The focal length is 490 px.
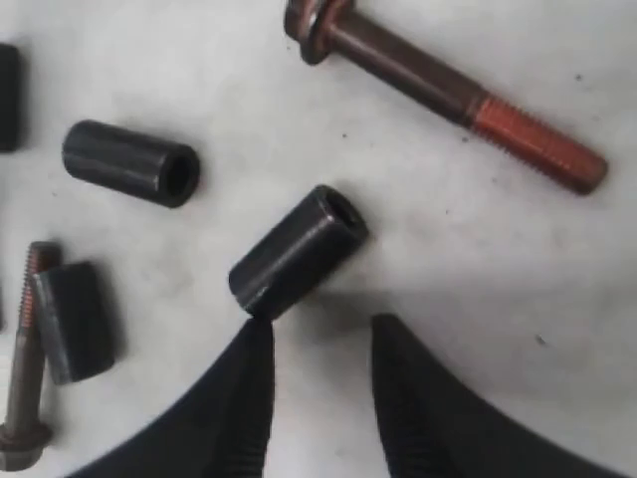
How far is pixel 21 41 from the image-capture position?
0.159m

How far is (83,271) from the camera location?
151 mm

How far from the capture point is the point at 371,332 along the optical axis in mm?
122

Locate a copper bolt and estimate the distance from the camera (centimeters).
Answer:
(438, 90), 10.6 centimeters

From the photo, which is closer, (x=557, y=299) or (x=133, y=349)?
(x=557, y=299)

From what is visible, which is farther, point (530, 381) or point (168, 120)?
point (168, 120)

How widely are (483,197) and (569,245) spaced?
0.068ft

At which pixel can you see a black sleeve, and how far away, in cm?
[298, 249], 11.5 cm

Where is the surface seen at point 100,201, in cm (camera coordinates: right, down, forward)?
(-6.9, -0.5, 15.2)

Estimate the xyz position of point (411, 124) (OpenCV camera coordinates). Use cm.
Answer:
(2.2, -2.2, 11.7)

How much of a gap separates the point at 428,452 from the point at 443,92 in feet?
0.235

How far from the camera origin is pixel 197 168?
0.139 meters

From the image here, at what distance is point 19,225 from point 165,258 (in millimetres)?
59

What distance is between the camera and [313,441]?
5.18 inches

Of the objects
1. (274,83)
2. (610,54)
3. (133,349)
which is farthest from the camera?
(133,349)

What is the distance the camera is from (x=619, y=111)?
10.2 cm

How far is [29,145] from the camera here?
0.161 m

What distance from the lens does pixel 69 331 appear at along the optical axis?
0.477 feet

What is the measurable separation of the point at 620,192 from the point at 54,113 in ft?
0.522
